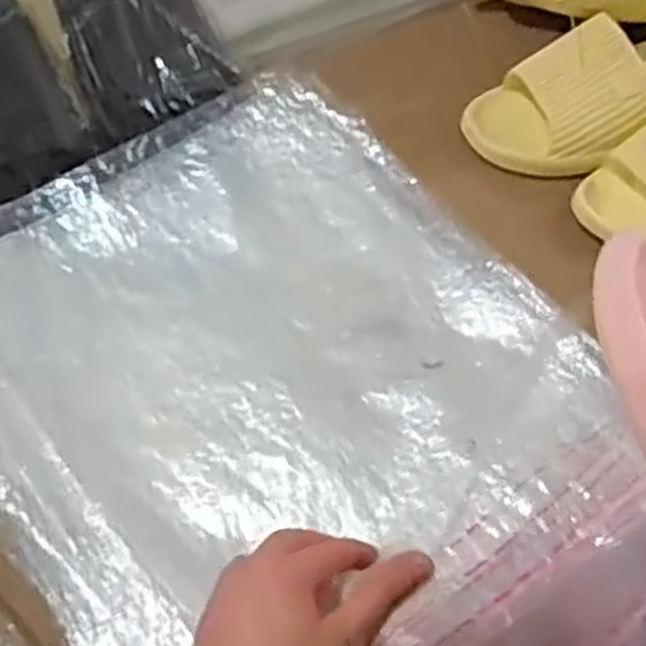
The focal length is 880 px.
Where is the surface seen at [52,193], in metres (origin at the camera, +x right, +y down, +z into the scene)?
(-0.188, -0.090, 0.655)

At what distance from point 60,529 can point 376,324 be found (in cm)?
22.8

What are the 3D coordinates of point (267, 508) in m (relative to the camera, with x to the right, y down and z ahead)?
(-0.031, 0.108, 0.512)

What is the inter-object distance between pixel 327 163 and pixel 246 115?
0.246 ft

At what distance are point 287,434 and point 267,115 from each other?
10.54 inches

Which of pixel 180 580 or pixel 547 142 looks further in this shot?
pixel 547 142

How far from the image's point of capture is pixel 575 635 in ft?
1.51

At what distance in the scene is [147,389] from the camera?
56.6 centimetres

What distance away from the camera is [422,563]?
39.4cm

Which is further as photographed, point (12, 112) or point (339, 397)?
point (12, 112)

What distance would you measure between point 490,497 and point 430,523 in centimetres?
3.8

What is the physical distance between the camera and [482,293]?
58.0 cm

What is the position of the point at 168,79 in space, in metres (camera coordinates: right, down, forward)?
(-0.112, -0.179, 0.679)

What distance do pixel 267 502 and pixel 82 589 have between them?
108mm

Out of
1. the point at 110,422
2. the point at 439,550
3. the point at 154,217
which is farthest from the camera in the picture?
the point at 154,217

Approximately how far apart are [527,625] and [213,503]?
19.1 centimetres

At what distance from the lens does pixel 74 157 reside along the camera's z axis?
2.220 feet

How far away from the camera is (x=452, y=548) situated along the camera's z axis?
1.582 ft

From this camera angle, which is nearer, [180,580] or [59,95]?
[180,580]

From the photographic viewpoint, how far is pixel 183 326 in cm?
59.7

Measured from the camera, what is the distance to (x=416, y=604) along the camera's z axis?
462 millimetres

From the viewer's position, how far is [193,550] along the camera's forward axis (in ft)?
1.64

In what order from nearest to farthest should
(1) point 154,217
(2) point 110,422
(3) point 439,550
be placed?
(3) point 439,550 → (2) point 110,422 → (1) point 154,217
